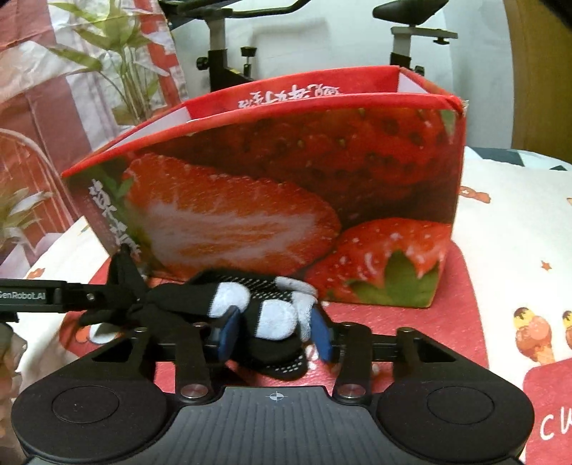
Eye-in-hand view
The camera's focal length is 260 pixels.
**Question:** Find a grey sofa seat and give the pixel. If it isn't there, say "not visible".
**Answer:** not visible

**Question:** I want to know how far the leafy plant at (x=114, y=47) is from the camera. If it isn't there, say "not visible".
**Answer:** ~43.0 cm

